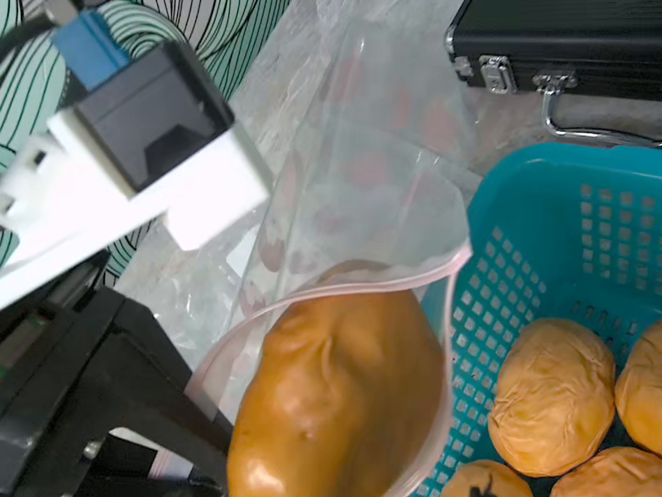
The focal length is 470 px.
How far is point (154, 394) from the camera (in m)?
0.15
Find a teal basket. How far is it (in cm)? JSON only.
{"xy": [605, 232], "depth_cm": 29.4}
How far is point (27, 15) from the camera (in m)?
0.57
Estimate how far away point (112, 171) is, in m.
0.12
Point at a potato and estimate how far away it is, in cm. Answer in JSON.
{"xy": [340, 404], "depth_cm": 13.2}
